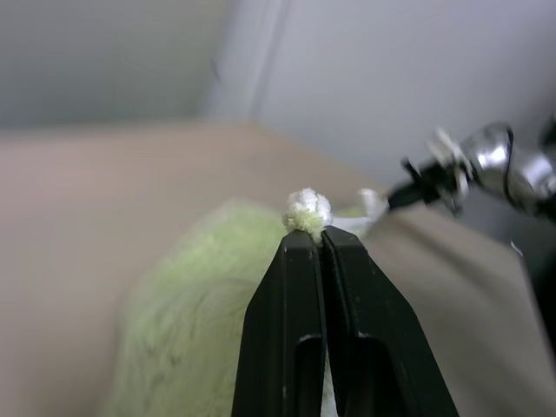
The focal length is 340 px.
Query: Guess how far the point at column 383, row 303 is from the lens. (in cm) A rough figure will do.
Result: 6
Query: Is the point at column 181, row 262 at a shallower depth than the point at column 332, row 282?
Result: No
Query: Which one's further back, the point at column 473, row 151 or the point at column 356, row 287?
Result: point at column 473, row 151
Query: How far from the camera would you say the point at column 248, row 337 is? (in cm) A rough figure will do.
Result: 6
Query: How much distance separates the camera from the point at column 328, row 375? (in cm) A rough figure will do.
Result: 8
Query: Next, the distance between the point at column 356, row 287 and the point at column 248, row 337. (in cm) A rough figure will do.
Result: 2
